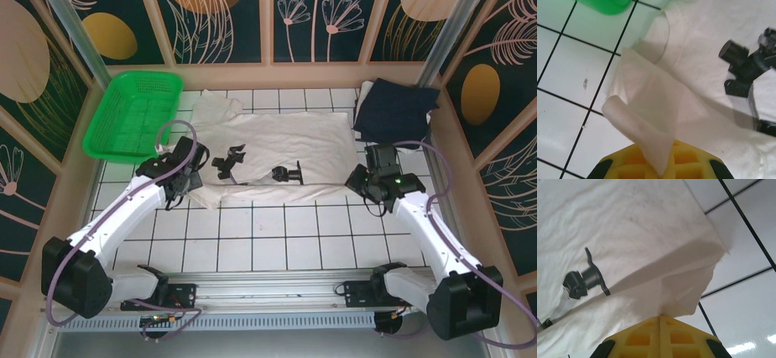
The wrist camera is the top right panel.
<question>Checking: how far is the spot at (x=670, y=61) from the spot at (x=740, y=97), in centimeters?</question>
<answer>12.3 cm</answer>
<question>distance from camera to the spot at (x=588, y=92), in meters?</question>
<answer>0.238 m</answer>
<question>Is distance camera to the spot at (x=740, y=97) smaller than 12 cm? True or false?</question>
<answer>false</answer>
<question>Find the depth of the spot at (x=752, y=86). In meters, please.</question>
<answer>0.232 m</answer>
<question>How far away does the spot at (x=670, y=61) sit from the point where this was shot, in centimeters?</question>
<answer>24.1 cm</answer>
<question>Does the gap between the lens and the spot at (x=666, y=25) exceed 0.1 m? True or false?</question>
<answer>true</answer>
